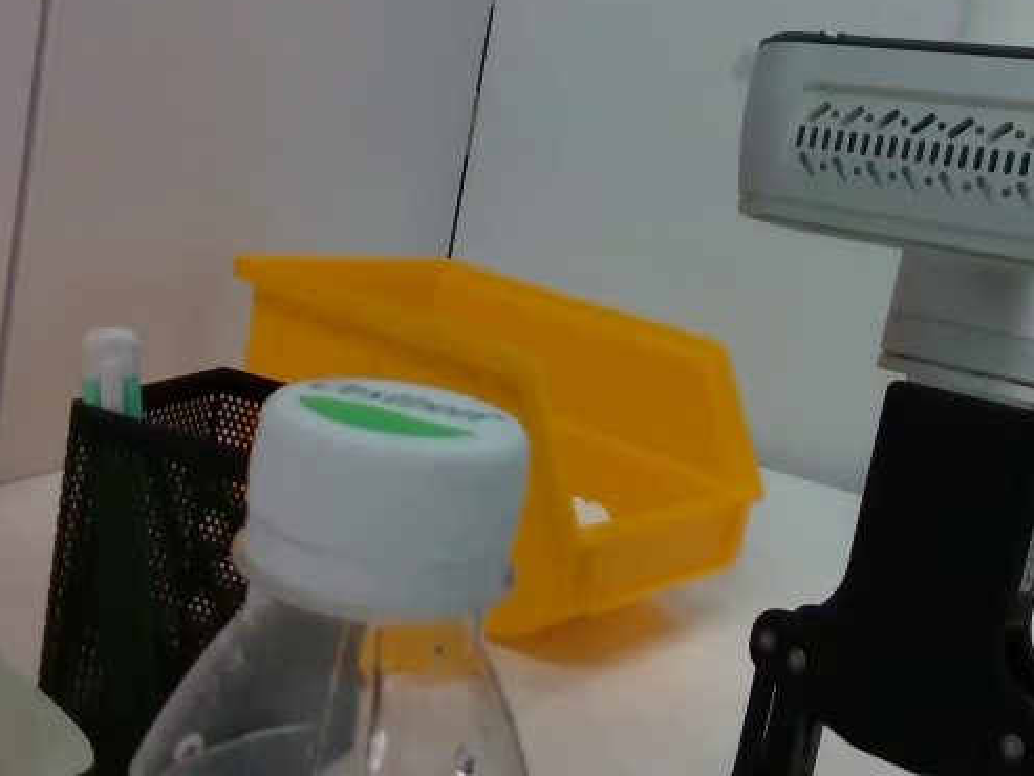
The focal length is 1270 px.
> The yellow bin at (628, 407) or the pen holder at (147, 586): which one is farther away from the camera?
yellow bin
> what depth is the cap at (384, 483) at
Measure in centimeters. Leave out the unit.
12.7
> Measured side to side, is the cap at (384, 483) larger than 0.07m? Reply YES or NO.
NO
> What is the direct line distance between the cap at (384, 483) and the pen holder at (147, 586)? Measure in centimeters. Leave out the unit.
26.4
